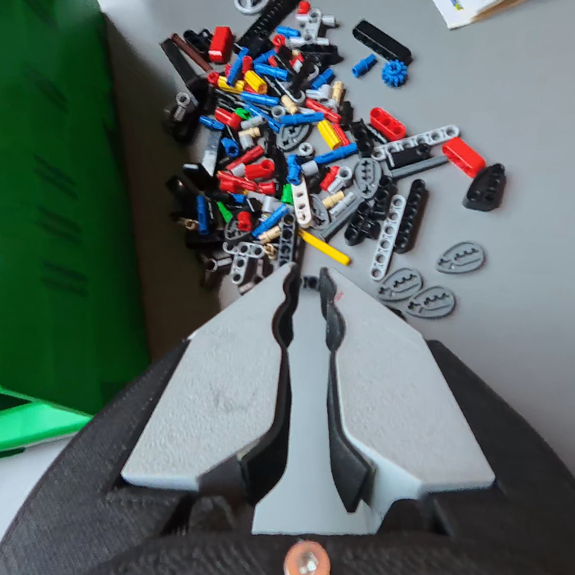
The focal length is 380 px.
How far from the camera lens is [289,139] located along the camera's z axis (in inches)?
8.62

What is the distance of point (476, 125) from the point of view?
201 mm

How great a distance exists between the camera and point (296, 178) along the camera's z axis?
0.204 m

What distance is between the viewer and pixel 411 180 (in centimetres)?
20.1

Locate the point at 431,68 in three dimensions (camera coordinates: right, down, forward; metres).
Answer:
(0.083, -0.124, 0.215)

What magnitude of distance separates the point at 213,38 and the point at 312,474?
26.0cm

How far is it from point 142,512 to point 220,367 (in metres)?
0.033

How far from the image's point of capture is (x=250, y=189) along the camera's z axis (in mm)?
213

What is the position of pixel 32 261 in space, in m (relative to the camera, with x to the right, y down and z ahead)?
(-0.087, -0.008, 0.137)

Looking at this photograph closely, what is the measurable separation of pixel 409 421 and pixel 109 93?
10.63 inches

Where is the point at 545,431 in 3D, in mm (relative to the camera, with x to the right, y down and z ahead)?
(116, 65, 158)

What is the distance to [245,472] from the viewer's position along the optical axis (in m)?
0.067

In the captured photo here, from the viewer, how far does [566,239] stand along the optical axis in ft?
0.579

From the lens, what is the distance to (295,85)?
0.219 metres

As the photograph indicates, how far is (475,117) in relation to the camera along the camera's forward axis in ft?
0.663

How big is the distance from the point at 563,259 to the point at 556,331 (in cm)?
3.6
